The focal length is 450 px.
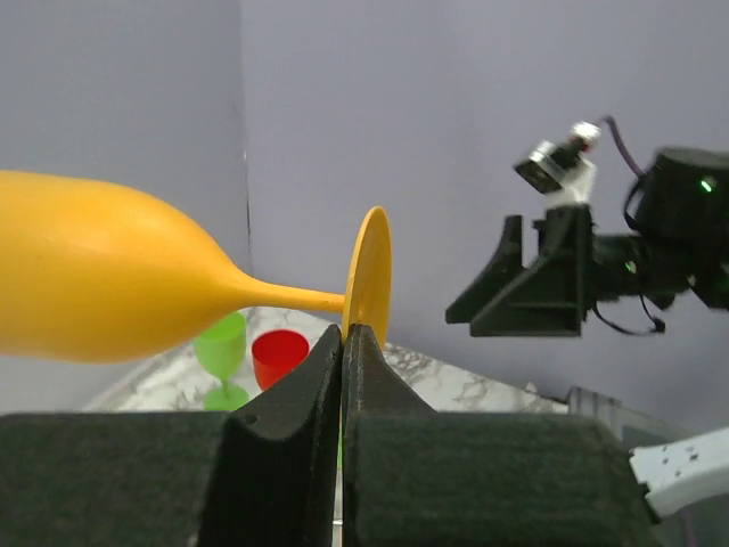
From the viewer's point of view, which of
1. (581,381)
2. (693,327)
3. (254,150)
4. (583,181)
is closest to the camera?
(583,181)

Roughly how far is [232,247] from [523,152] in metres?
0.617

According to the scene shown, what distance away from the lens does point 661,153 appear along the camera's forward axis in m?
0.355

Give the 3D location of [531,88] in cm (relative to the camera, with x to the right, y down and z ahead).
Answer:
(24.4, -28.6, 66.3)

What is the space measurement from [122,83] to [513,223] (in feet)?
1.823

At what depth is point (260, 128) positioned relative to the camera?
0.890m

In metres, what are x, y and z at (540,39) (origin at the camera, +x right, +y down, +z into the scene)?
(0.245, -0.342, 0.630)

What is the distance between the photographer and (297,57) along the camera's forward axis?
793 mm

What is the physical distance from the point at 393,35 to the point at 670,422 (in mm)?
840

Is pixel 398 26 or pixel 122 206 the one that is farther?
pixel 398 26

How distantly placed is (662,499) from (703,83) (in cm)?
52.4

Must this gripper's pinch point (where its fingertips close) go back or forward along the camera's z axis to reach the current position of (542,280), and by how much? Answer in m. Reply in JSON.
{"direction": "forward", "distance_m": 0.190}

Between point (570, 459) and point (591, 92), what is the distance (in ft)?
2.401

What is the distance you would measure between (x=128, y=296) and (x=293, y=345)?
52.1 centimetres

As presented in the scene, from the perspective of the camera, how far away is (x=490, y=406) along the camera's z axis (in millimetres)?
815

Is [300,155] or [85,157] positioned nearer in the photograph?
[85,157]

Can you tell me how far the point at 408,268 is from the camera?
89.8 centimetres

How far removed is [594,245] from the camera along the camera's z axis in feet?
1.170

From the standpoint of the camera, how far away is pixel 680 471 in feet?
1.677

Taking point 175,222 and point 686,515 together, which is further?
point 686,515

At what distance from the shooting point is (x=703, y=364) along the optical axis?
2.440ft

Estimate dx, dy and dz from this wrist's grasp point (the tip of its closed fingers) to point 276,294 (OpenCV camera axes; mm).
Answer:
(-28, -13, 21)

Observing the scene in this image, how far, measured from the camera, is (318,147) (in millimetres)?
857

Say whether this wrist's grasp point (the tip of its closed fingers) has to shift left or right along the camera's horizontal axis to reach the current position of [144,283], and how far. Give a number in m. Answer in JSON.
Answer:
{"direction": "left", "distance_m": 0.073}

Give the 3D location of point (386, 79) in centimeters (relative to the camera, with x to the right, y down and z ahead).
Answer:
(3.0, -33.6, 74.6)

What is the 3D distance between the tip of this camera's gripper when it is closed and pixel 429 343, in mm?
830

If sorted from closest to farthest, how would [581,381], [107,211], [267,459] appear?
1. [267,459]
2. [107,211]
3. [581,381]
